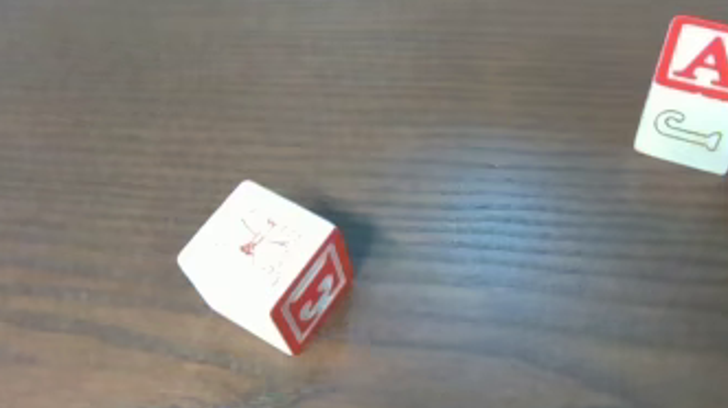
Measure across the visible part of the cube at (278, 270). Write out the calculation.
Real size: about 4.0 cm
Edge pixels: (206, 222), (332, 306)
Size in the image = sqrt((332 - 206)^2 + (306 - 222)^2) = 151 px
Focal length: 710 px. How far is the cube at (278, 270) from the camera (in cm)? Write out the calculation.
Distance = focal length * real size / size in the image = 710 * 4.0 / 151 = 18.8 cm
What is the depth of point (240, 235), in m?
0.183
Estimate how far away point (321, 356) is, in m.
0.198
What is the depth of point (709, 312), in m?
0.198
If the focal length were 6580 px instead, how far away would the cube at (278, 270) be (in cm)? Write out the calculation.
Distance = focal length * real size / size in the image = 6580 * 4.0 / 151 = 174.3 cm
